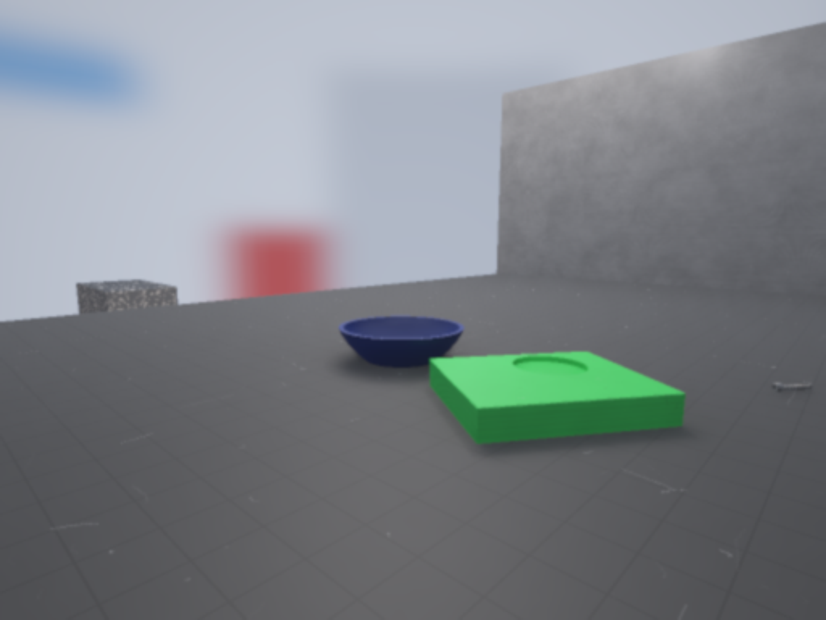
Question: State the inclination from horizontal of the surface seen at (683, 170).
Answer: ~90 degrees

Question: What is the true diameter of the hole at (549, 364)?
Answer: ~5.0cm

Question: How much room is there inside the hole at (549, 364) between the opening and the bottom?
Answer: ~0.4cm

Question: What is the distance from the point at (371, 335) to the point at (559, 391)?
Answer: ~21.6cm

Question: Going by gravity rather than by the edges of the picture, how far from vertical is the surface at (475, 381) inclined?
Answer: ~90 degrees

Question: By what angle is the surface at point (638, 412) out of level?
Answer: ~90 degrees

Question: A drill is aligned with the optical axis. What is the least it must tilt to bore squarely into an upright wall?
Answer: ~9 degrees

